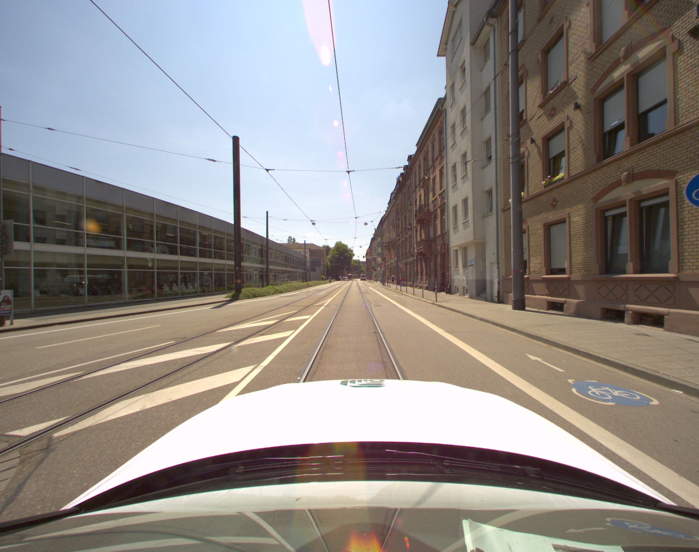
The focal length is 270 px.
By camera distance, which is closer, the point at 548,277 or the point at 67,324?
the point at 548,277

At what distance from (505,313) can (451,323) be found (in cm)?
265

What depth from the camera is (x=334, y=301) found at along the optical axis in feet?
56.2

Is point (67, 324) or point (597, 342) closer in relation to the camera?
point (597, 342)

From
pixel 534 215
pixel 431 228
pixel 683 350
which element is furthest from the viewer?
pixel 431 228

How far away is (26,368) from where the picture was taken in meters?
5.07

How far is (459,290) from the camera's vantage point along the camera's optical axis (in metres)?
19.0

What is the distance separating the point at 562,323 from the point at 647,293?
1.94 m

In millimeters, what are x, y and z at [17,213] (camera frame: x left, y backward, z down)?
(20243, -17374, -3762)

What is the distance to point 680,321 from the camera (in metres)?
5.88

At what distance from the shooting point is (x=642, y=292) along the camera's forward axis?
22.0 feet

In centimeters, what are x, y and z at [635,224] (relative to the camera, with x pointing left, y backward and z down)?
(-761, -697, -134)

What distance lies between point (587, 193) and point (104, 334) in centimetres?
1543

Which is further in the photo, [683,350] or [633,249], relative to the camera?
[633,249]

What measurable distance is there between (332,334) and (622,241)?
8699mm

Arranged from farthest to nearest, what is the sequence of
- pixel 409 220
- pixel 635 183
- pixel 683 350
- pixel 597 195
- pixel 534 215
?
pixel 409 220 > pixel 534 215 > pixel 597 195 > pixel 635 183 > pixel 683 350

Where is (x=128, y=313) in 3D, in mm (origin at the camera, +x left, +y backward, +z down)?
(10399, -13254, 1774)

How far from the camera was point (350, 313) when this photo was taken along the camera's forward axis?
11363 mm

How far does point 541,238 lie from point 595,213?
2.53 meters

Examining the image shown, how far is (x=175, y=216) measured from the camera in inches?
837

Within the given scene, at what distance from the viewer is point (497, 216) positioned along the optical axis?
1352 cm

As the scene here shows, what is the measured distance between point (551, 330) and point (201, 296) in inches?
951

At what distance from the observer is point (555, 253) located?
32.7 feet
